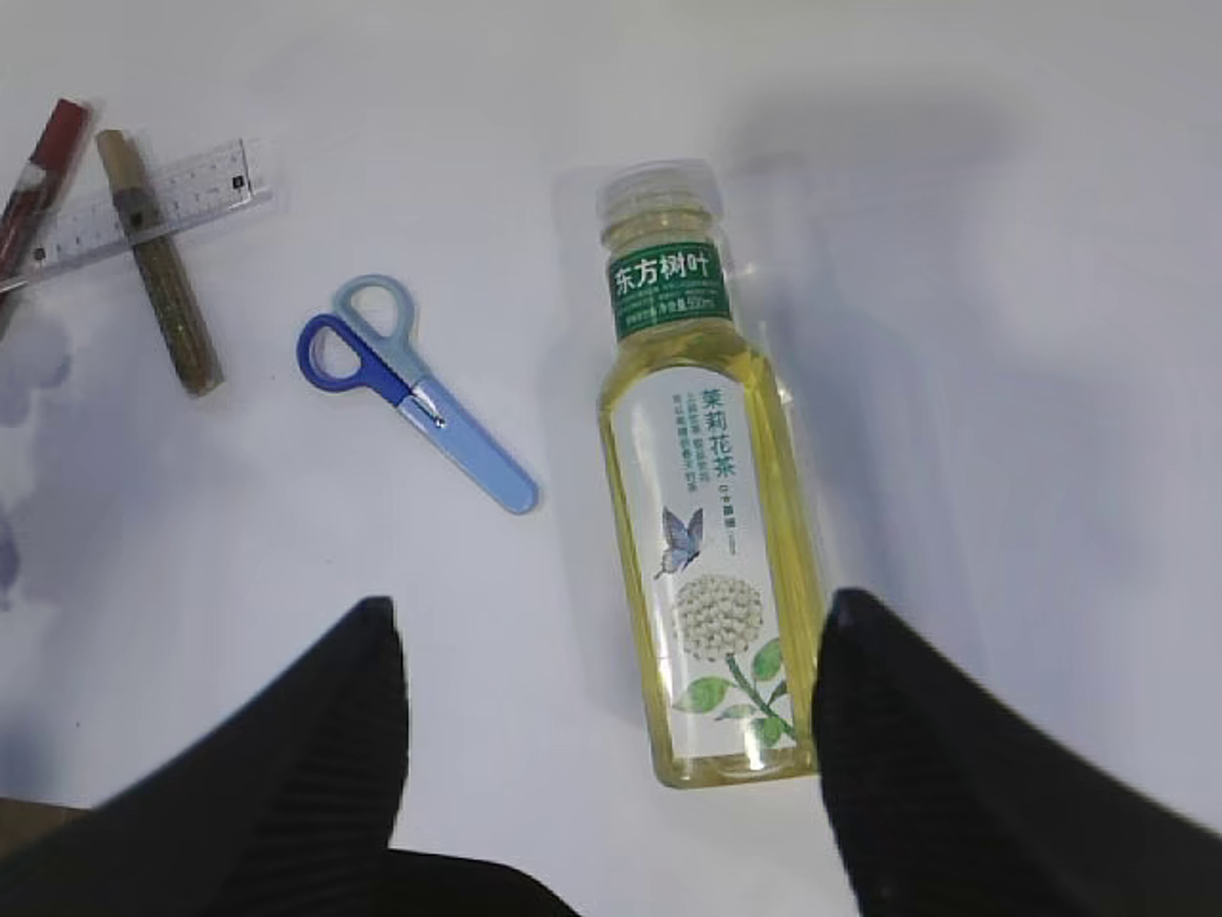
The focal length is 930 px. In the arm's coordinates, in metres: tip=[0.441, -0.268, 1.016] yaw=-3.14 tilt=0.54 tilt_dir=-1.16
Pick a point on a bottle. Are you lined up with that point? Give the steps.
Bottle: at (705, 541)
Going straight down, the gripper lands at: (723, 542)
Error right in the picture ≈ -0.005 m
Error up in the picture ≈ 0.000 m
Picture right, in the arm's axes = (cos(yaw), sin(yaw)) = (cos(-3.14), sin(-3.14)) = (-1.000, -0.002)
Picture up, in the arm's axes = (-sin(yaw), cos(yaw)) = (0.002, -1.000)
Move = error right × picture right + error up × picture up = -0.005 × (-1.000, -0.002) + 0.000 × (0.002, -1.000) = (0.005, 0.000) m
New position = tip + move = (0.441, -0.268) + (0.005, 0.000) = (0.446, -0.268) m
Distance to move = √(0.005² + 0.000²) = 0.005 m
Lined up (within 0.02 m)? 0.005 < 0.02, so yes
